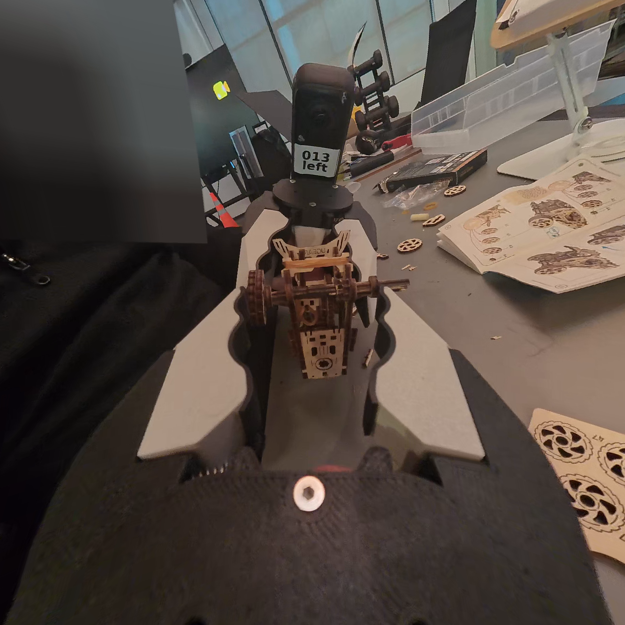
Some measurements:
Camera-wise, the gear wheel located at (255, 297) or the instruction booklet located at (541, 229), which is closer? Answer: The gear wheel.
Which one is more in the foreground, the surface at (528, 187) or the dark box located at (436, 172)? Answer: The surface at (528, 187).
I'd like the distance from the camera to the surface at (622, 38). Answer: 338.9 centimetres.
